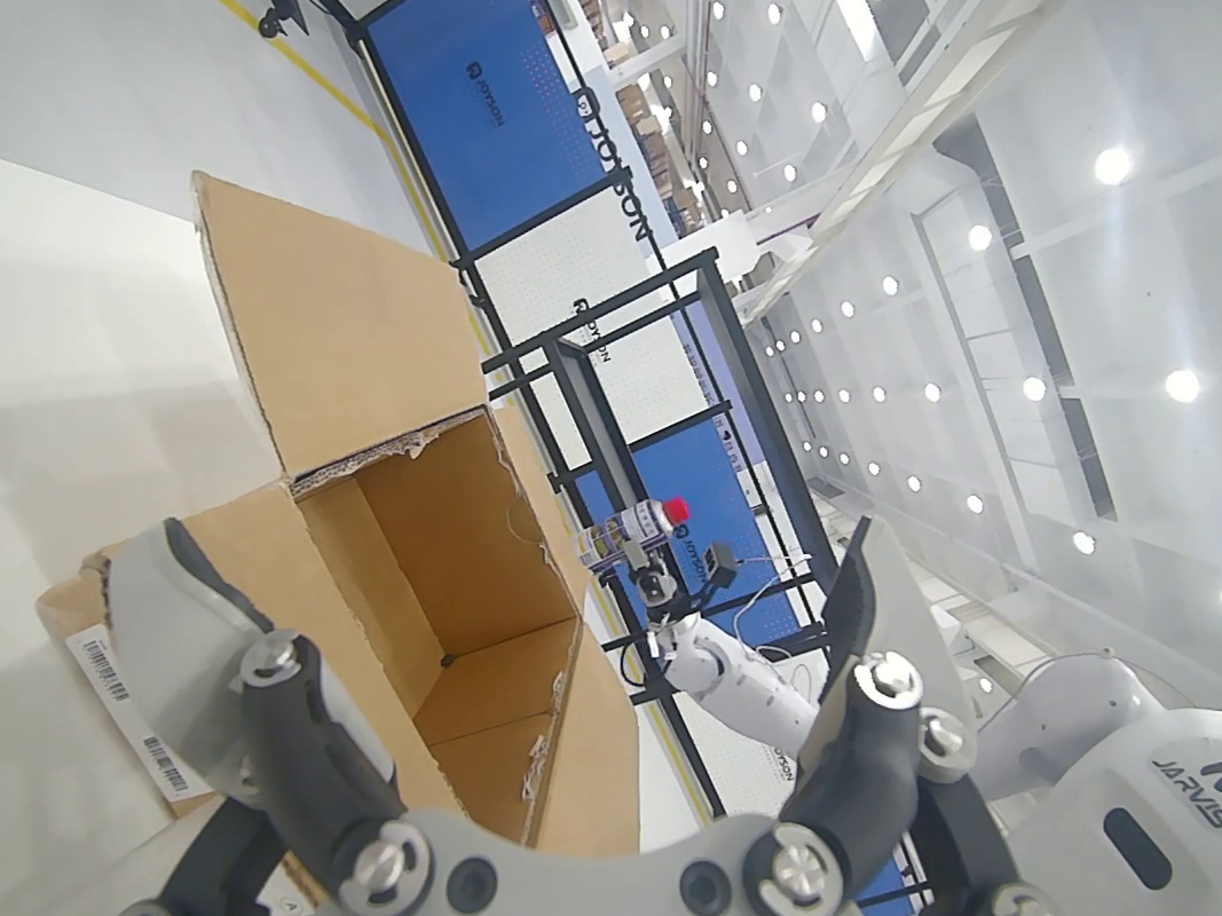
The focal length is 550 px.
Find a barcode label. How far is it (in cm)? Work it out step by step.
Location: (92, 652)
Endpoints: (81, 631), (190, 797)
Size in the image = sqrt((190 - 81)^2 + (797 - 631)^2) = 199 px
True size ≈ 9.8 cm
Depth = focal length * true size / size in the image = 550 * 9.8 / 199 = 27.1 cm
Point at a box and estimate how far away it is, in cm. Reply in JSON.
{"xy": [408, 538], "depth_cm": 54.7}
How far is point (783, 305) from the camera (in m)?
6.415
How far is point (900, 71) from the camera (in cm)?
394.8
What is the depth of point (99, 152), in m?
1.185
